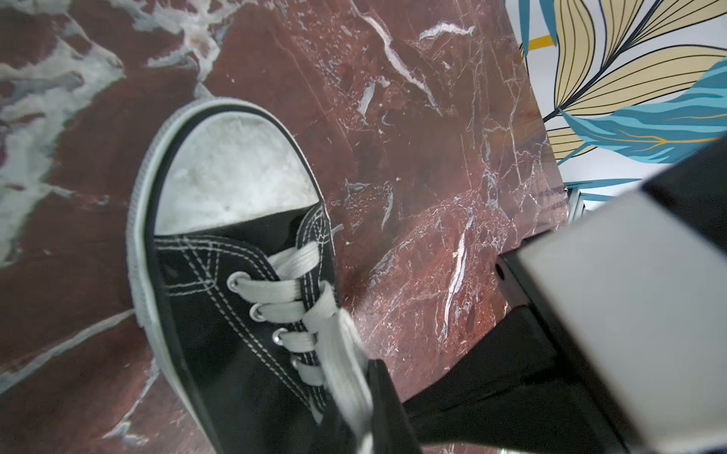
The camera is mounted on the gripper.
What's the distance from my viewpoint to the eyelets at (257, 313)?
approximately 118 mm
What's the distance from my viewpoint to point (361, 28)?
approximately 212 mm
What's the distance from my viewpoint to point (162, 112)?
approximately 128 mm
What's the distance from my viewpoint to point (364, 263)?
approximately 195 mm
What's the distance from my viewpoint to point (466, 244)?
approximately 279 mm
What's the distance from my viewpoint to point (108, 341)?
approximately 110 mm
